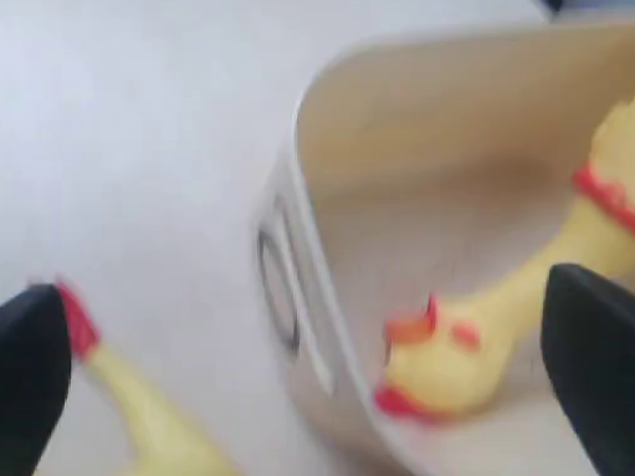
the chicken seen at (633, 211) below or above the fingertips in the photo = above
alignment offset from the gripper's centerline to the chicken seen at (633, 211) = 0.149 m right, then 0.046 m down
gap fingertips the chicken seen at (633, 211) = 0.214 m
